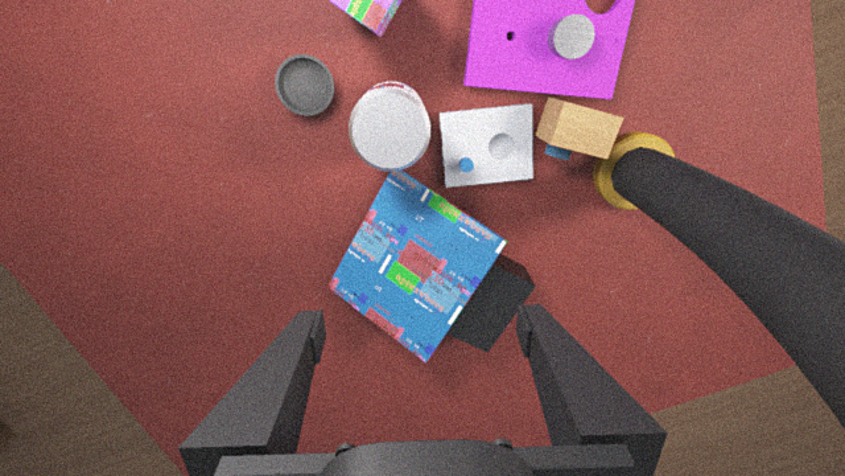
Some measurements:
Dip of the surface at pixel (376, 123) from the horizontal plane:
0 degrees
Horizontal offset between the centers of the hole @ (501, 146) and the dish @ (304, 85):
22 cm
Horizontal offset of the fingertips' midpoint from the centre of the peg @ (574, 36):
20 cm
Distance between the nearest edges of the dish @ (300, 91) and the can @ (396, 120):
3 cm
